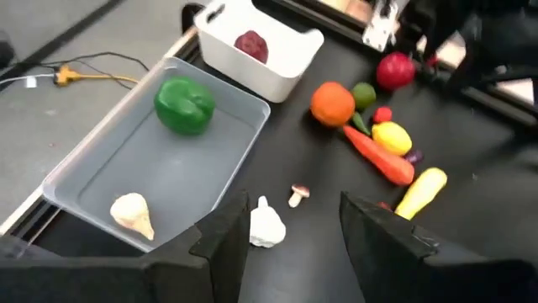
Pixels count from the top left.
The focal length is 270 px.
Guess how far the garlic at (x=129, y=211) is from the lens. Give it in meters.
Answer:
About 0.339 meters.
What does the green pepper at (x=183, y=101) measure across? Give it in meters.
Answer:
Maybe 0.079 meters.
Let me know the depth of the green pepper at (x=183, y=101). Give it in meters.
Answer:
Around 0.386 meters.
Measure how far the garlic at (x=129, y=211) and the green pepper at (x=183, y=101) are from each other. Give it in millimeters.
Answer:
About 163 millimeters apart.
